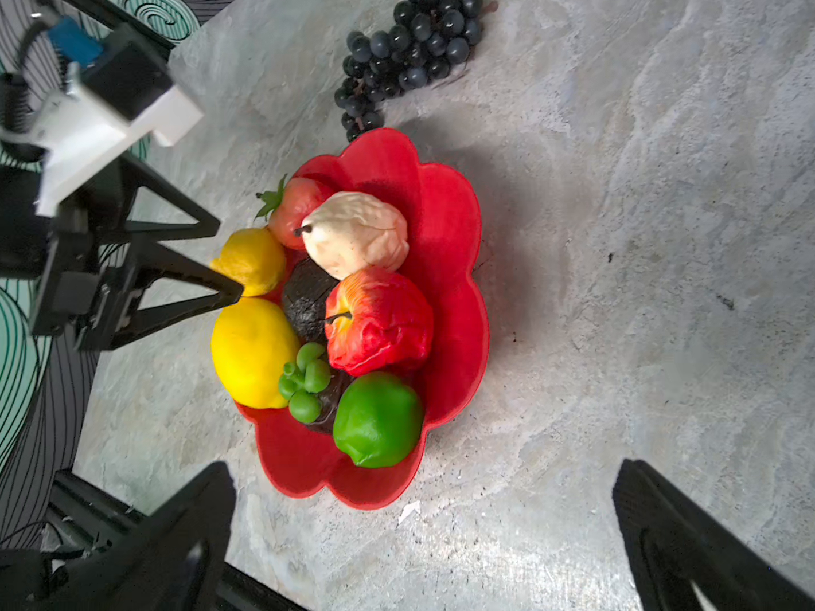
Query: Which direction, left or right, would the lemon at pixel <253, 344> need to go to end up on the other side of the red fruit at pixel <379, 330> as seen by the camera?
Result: Right
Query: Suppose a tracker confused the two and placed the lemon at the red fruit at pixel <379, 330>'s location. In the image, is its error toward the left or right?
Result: Right
